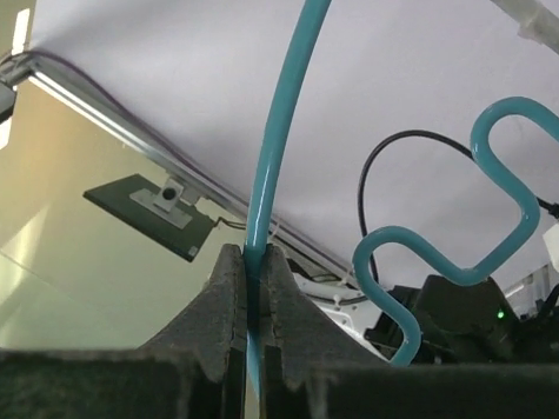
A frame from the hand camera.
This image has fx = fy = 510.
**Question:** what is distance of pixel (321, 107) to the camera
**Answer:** 0.777 m

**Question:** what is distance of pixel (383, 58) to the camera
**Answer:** 0.698 m

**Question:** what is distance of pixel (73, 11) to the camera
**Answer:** 0.810 m

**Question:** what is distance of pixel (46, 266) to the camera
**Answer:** 1.700 m

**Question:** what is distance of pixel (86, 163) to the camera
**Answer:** 1.372 m

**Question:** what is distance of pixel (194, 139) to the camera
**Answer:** 0.897 m

